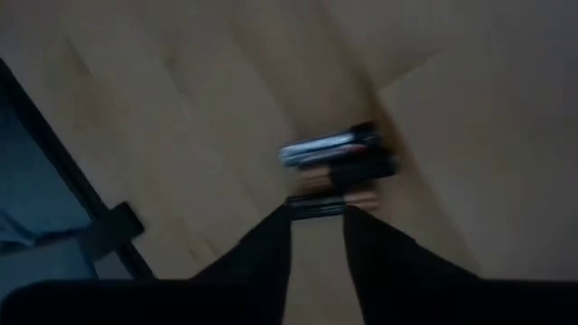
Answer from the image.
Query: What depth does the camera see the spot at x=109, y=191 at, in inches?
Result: It's about 8.2 inches away.
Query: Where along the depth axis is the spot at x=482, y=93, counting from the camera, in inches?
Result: 5.1 inches or so.
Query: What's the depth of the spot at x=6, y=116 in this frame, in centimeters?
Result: Looks like 21.9 centimeters.
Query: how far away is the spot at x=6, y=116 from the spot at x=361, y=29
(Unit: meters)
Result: About 0.264 meters.
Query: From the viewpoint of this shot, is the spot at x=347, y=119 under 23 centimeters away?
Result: Yes
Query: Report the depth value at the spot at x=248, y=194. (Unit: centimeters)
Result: Estimated at 17.6 centimeters.
